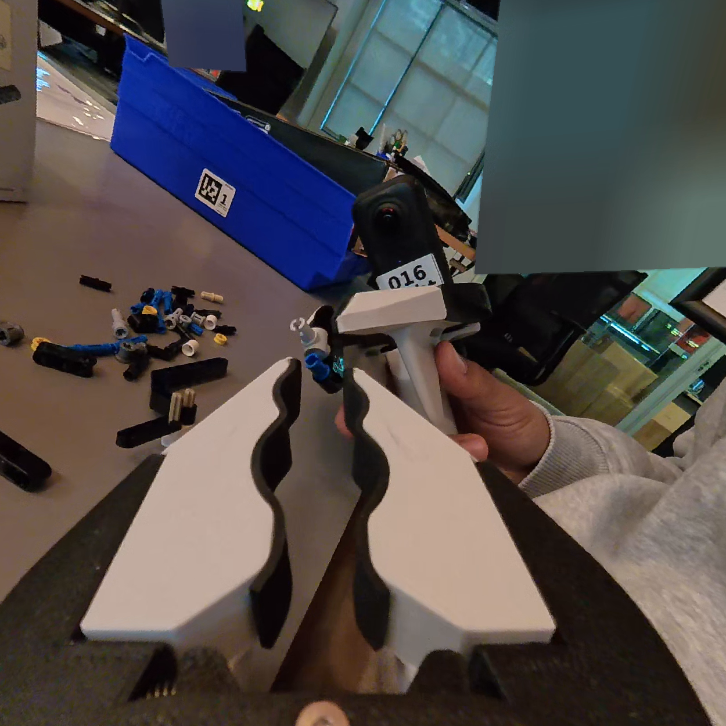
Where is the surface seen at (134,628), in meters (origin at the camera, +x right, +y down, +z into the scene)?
(-0.031, 0.037, 0.058)

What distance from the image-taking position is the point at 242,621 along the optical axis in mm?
63

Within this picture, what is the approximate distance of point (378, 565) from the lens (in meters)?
0.07

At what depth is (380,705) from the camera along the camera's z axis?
4.9 centimetres

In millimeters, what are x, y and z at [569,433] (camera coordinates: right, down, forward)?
(133, 50, 312)

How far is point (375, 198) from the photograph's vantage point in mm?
295

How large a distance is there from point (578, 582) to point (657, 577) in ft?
0.58

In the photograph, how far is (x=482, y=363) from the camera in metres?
2.30

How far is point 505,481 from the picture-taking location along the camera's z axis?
9.0cm

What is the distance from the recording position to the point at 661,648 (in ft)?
0.20

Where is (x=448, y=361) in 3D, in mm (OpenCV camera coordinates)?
(39, 2, 228)

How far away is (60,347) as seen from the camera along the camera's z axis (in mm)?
193

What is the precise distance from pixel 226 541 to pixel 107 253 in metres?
0.30

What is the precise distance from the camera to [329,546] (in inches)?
7.81

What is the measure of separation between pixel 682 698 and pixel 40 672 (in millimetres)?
80
